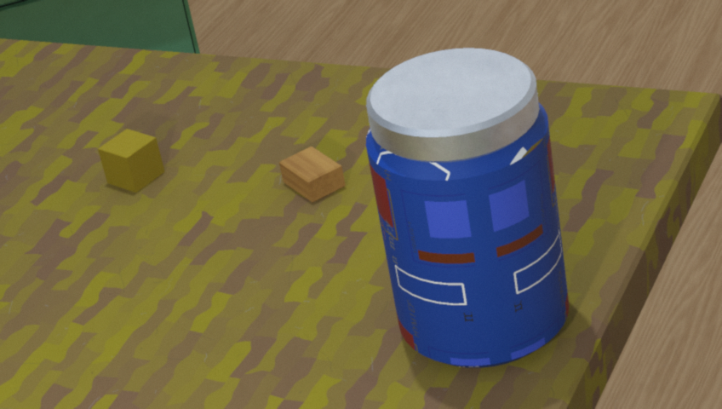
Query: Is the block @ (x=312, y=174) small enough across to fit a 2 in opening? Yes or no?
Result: Yes
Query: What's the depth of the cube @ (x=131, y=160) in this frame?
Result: 34.5 in
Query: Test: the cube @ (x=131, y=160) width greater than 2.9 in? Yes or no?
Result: No
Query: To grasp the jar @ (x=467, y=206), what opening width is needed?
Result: 2.9 in
